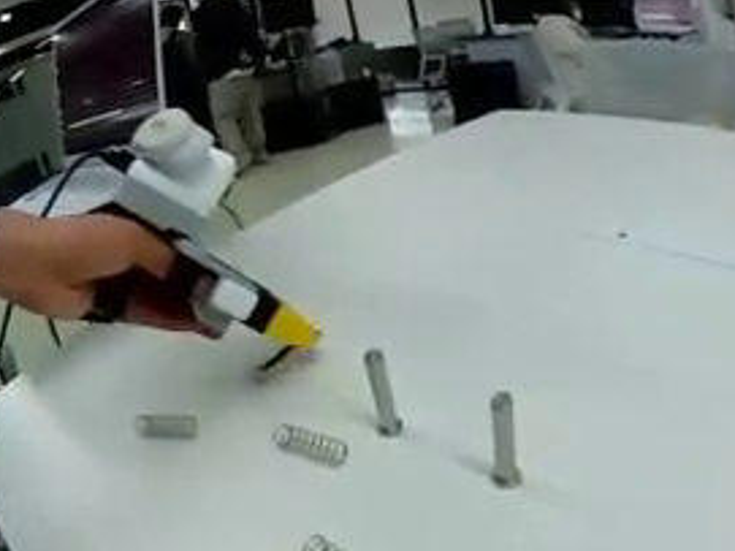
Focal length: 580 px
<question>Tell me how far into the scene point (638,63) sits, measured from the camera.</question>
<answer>1.178 meters</answer>
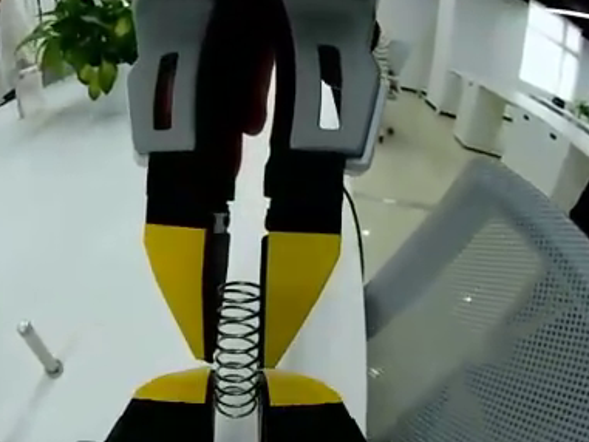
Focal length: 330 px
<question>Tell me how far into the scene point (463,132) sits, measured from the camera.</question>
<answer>3.291 meters</answer>
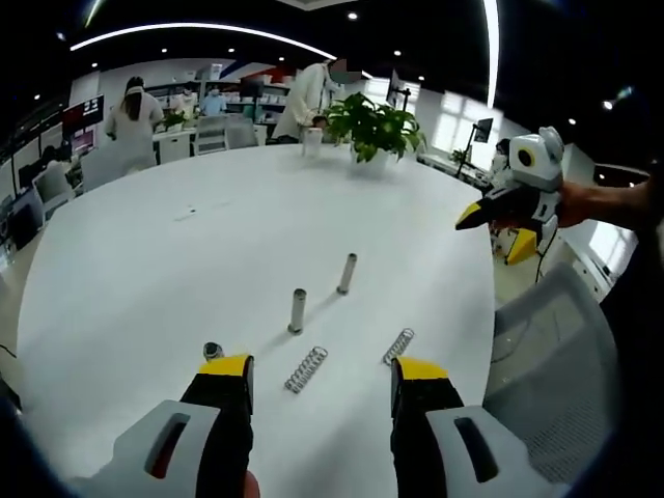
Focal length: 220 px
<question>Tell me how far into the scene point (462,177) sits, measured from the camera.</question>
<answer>2.503 meters</answer>
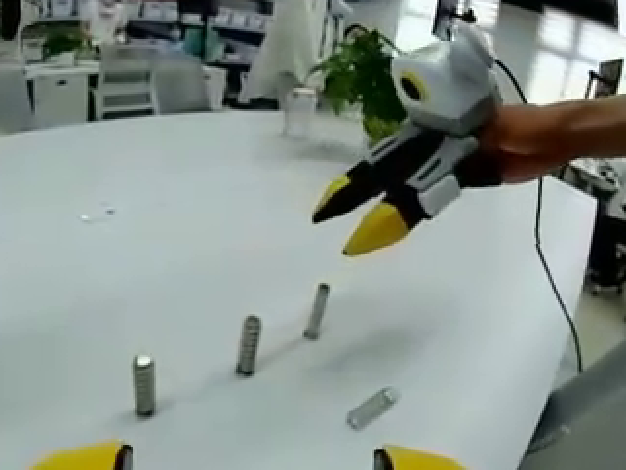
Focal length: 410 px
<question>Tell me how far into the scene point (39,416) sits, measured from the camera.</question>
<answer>0.232 meters</answer>
